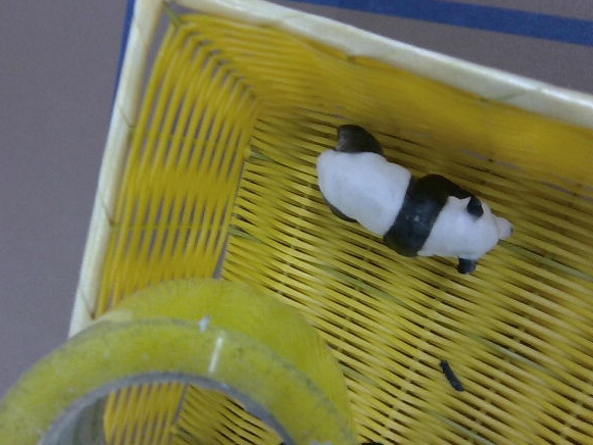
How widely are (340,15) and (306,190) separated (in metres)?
0.088

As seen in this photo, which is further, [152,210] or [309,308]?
[309,308]

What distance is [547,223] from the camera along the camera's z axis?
207mm

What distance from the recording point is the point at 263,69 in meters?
0.212

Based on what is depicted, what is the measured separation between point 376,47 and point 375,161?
0.159 feet

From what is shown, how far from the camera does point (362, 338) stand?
0.811 feet

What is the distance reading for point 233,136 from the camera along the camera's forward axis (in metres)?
0.239

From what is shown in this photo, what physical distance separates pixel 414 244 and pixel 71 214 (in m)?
0.226

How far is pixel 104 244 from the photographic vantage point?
0.219 meters

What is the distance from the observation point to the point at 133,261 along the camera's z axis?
0.230m

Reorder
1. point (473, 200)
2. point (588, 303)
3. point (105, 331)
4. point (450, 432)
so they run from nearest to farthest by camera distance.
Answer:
1. point (105, 331)
2. point (473, 200)
3. point (588, 303)
4. point (450, 432)

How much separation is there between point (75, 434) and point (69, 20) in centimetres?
26.0

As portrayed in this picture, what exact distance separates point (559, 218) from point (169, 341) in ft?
0.572

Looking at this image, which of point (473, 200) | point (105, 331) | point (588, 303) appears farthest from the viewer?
point (588, 303)

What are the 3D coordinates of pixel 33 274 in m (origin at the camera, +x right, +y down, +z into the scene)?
(-0.181, 0.036, 0.322)

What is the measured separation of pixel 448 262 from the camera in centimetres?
22.5

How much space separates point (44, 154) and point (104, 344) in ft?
0.805

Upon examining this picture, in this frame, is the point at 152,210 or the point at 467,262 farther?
the point at 152,210

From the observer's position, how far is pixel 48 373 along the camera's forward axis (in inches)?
4.23

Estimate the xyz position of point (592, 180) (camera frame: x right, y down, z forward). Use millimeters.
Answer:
(114, -16, 182)

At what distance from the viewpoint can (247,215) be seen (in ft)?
0.839

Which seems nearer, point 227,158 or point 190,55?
point 190,55

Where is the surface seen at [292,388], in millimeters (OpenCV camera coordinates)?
(-1, 37, 105)
